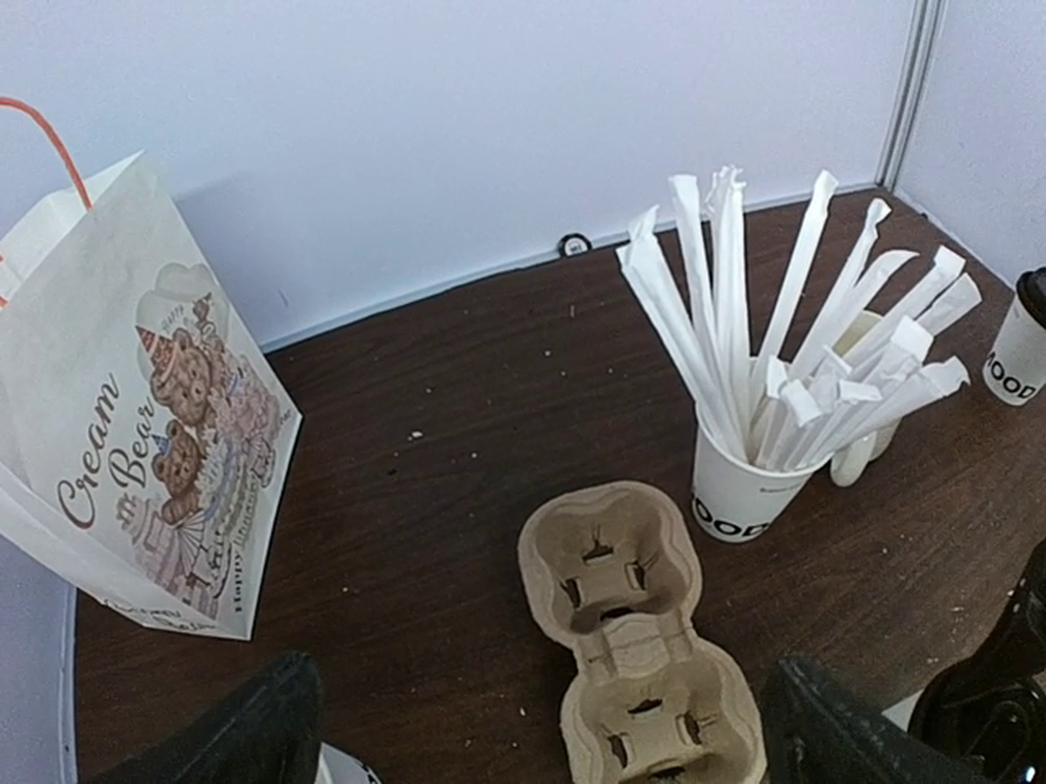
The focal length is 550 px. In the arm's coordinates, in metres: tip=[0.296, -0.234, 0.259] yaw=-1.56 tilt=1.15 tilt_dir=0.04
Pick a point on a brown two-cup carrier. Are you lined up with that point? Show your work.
Brown two-cup carrier: at (641, 642)
Spot straight below the gripper: (565, 768)
Offset right in the image ≈ 0.043 m
Offset up in the image ≈ 0.070 m
Image right, in the arm's axes = (cos(yaw), sin(yaw)) = (cos(-1.56), sin(-1.56)) = (0.011, -1.000)
Image up, in the arm's axes = (-sin(yaw), cos(yaw)) = (1.000, 0.011)
Move = offset right · image right + offset up · image up = 0.043 · (0.011, -1.000) + 0.070 · (1.000, 0.011) = (0.070, -0.042) m
New position = tip + move = (0.296, -0.234) + (0.070, -0.042) = (0.366, -0.276) m
Distance to move = √(0.070² + (-0.042)²) = 0.082 m
Lined up (within 0.02 m)? 0.082 ≥ 0.02, so no
